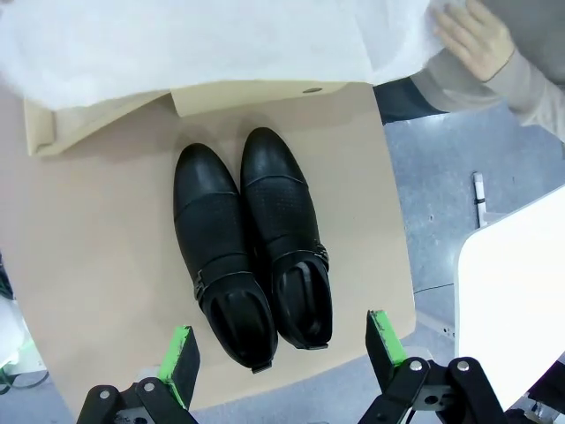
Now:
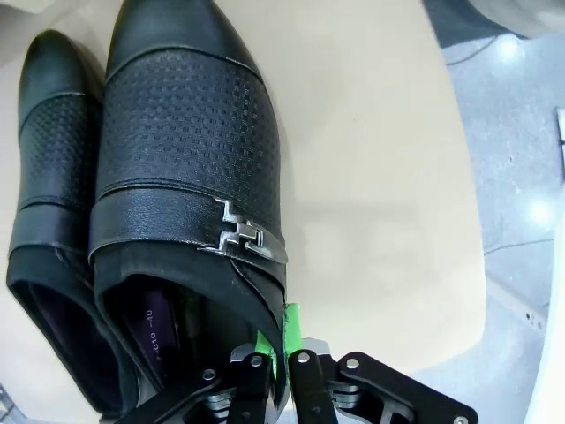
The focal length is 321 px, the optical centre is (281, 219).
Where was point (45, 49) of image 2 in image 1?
[203, 158]
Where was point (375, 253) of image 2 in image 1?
[360, 280]
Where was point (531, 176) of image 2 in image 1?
[448, 230]
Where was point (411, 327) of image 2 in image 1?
hidden
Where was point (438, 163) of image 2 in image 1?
[390, 237]
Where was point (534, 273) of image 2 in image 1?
[453, 309]
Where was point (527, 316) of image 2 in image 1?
[444, 330]
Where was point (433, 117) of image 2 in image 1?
[389, 214]
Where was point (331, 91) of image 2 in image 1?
[345, 203]
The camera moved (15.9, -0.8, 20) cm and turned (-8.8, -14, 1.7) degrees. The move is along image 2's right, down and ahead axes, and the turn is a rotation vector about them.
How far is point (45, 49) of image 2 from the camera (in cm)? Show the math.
Match in image 1: (203, 158)
Lens distortion: too large to triangulate
Depth ≈ 15.5 cm
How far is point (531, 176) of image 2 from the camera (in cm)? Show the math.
Match in image 1: (448, 230)
Lens distortion: too large to triangulate
Depth ≈ 105.3 cm
